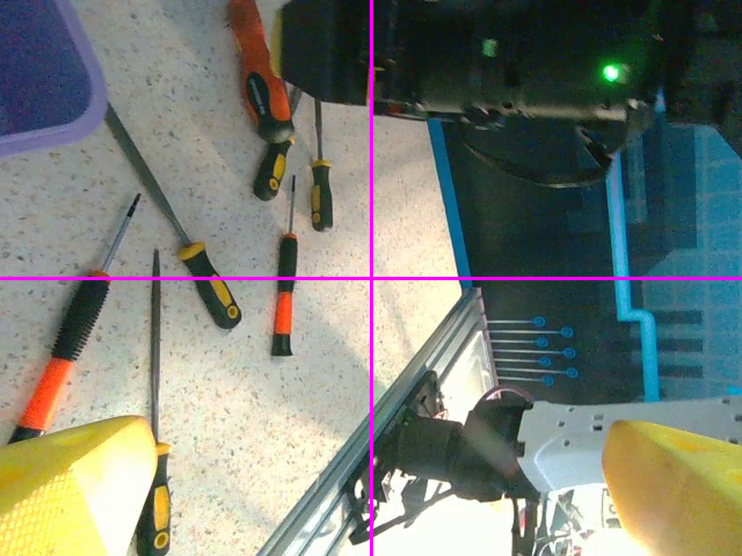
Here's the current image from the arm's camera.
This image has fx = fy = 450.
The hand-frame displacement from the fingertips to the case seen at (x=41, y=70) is 13 cm to the left, 7 cm up and 12 cm forward.
